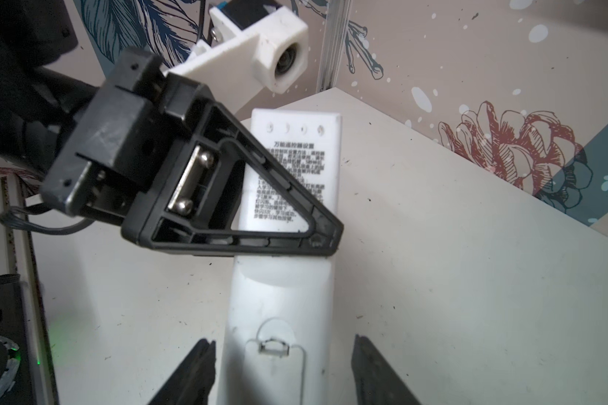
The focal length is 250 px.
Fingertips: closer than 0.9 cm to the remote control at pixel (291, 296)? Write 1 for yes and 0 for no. 0
